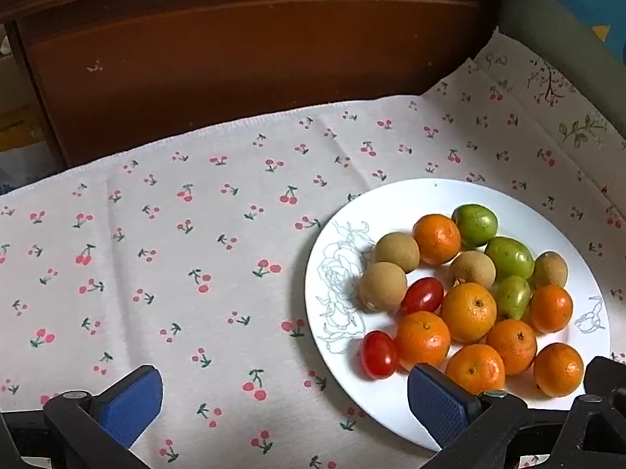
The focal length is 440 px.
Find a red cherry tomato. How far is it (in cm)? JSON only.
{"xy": [378, 348], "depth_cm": 21.8}
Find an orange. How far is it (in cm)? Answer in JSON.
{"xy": [557, 367], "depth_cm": 20.1}
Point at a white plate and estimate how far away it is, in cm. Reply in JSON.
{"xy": [338, 324], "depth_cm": 24.4}
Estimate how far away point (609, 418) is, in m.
0.07
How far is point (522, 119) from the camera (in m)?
0.33
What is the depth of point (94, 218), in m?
0.31
